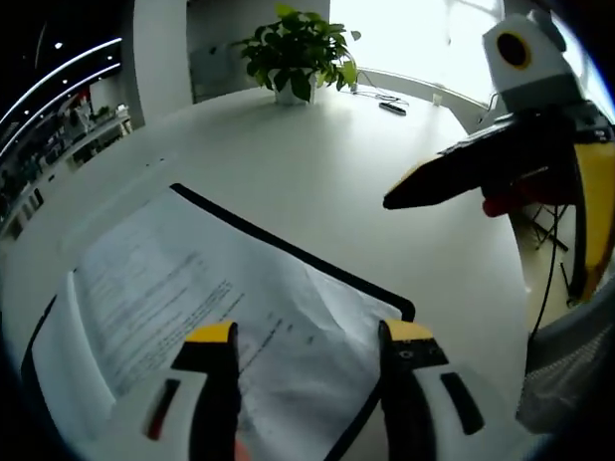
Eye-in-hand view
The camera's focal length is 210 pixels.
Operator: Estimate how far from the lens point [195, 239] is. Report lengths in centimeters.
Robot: 17.4
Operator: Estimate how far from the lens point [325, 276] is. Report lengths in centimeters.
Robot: 15.0
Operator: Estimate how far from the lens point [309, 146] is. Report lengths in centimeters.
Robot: 33.0
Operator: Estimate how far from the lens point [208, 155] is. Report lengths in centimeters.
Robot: 31.3
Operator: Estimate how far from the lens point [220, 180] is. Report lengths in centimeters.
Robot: 25.6
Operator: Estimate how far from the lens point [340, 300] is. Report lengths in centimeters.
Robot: 13.4
